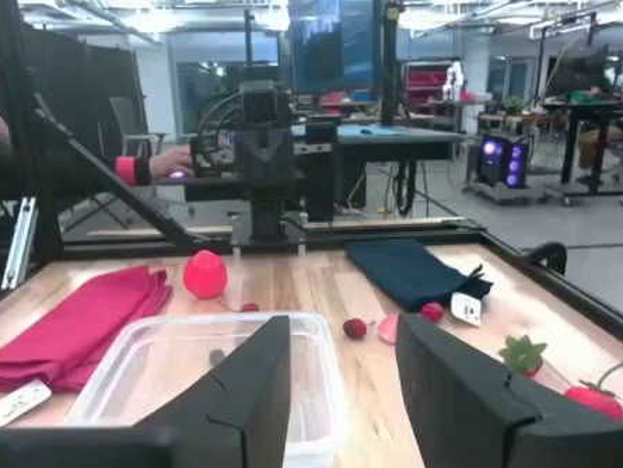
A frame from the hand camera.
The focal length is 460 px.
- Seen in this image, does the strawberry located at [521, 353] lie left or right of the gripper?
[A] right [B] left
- A
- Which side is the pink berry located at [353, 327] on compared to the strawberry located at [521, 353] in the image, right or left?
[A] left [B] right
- A
